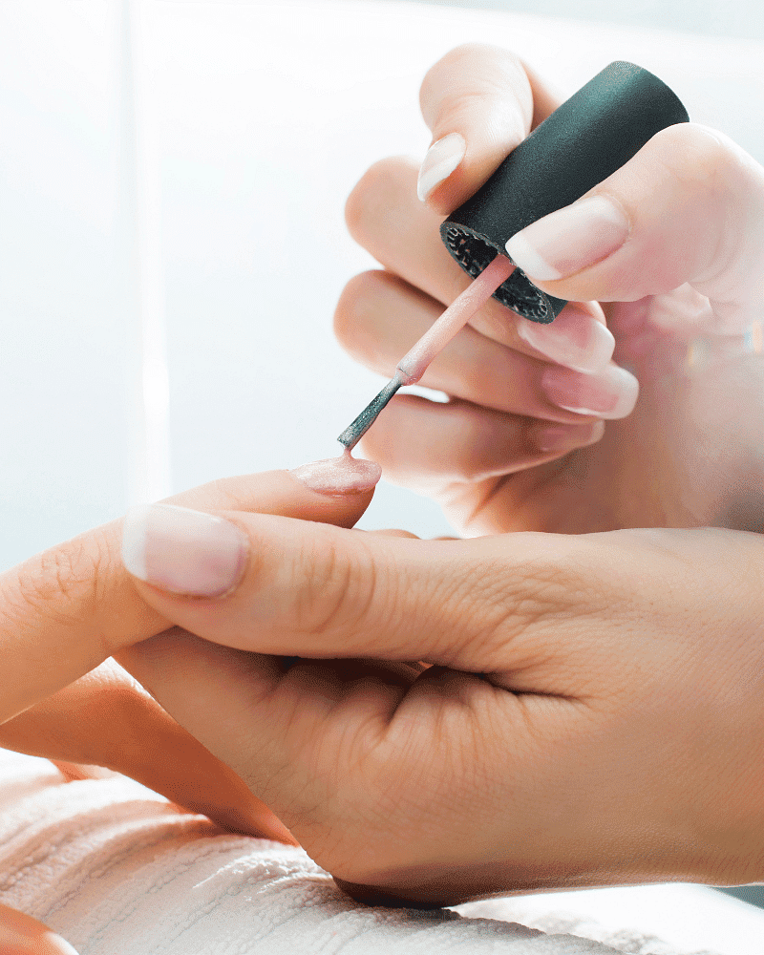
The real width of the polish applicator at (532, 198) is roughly 1.8 centimeters.
